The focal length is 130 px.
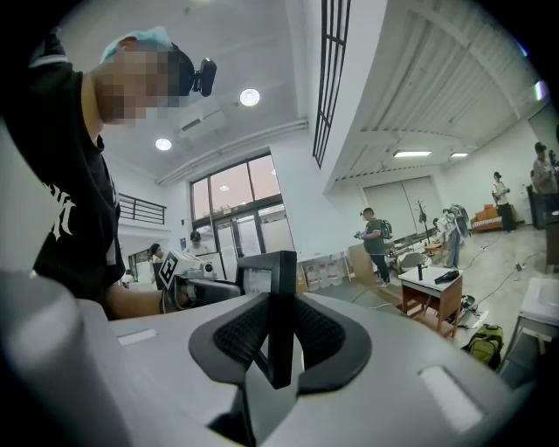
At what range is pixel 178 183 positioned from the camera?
4.64 metres

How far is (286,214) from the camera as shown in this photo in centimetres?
378.5

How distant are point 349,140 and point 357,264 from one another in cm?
299.8

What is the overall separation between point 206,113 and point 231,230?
3.71m

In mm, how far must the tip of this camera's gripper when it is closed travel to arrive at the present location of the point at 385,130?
2973

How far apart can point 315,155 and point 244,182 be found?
250.2 centimetres

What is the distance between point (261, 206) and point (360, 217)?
301.3cm

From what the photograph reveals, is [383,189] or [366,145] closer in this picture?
[366,145]

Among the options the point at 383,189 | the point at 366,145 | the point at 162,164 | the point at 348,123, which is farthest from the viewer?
the point at 162,164

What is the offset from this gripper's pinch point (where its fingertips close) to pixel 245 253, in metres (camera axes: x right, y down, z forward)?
(-1.025, 0.770, 4.047)

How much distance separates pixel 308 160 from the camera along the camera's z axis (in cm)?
382.9

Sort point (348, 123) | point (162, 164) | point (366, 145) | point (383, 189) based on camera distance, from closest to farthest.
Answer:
1. point (348, 123)
2. point (366, 145)
3. point (383, 189)
4. point (162, 164)

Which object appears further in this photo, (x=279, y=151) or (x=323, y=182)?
(x=279, y=151)

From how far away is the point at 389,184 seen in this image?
347.6 centimetres

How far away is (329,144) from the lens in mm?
2134

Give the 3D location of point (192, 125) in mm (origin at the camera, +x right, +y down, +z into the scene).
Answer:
(-2290, -2768, 2649)

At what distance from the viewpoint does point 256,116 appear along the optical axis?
11.665 ft

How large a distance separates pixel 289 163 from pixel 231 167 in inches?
88.60

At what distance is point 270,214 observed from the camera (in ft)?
13.72

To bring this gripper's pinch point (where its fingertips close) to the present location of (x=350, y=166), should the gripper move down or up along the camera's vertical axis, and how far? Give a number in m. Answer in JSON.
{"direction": "up", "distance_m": 1.563}

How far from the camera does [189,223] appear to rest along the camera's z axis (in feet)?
14.70

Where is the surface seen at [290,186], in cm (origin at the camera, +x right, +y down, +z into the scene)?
(37.6, -125.7, 386.0)

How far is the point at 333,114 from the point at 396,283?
3.59 meters

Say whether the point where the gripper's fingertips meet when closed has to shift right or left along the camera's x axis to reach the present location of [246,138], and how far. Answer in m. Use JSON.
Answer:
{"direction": "left", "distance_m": 1.012}

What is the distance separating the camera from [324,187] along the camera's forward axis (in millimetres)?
3301

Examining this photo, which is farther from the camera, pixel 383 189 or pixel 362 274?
pixel 383 189

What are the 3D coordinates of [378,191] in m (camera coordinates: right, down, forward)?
(3.189, -1.159, 3.519)
